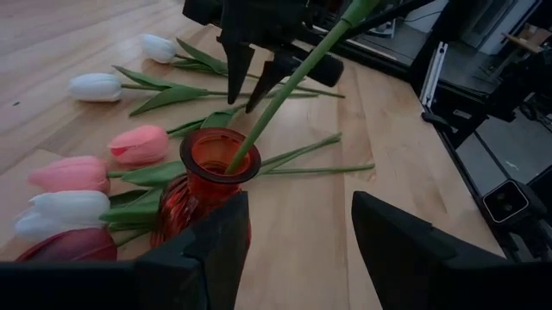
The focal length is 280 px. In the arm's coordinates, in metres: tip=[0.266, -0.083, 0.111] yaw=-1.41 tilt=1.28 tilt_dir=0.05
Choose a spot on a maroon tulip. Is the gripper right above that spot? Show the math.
Maroon tulip: pixel (81, 244)
Going straight down, the gripper lands: below the image
Error right in the image ≈ -0.095 m
Error up in the image ≈ 0.018 m
Image right, in the arm's axes = (cos(yaw), sin(yaw)) = (cos(-1.41), sin(-1.41)) = (0.160, -0.987)
Image up, in the arm's axes = (-sin(yaw), cos(yaw)) = (0.987, 0.160)
Move = error right × image right + error up × image up = -0.095 × (0.160, -0.987) + 0.018 × (0.987, 0.160) = (0.003, 0.097) m
New position = tip + move = (0.266, -0.083) + (0.003, 0.097) = (0.269, 0.014) m
Length of the move = √(0.003² + 0.097²) = 0.097 m
Lined up (within 0.02 m)? 0.097 ≥ 0.02, so no
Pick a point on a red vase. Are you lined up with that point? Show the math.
Red vase: pixel (198, 192)
Going straight down, the gripper lands: below the image
Error right in the image ≈ -0.040 m
Error up in the image ≈ 0.020 m
Image right, in the arm's axes = (cos(yaw), sin(yaw)) = (cos(-1.41), sin(-1.41)) = (0.160, -0.987)
Image up, in the arm's axes = (-sin(yaw), cos(yaw)) = (0.987, 0.160)
Move = error right × image right + error up × image up = -0.040 × (0.160, -0.987) + 0.020 × (0.987, 0.160) = (0.013, 0.043) m
New position = tip + move = (0.266, -0.083) + (0.013, 0.043) = (0.279, -0.040) m
Length of the move = √(0.013² + 0.043²) = 0.045 m
Lined up (within 0.02 m)? 0.045 ≥ 0.02, so no
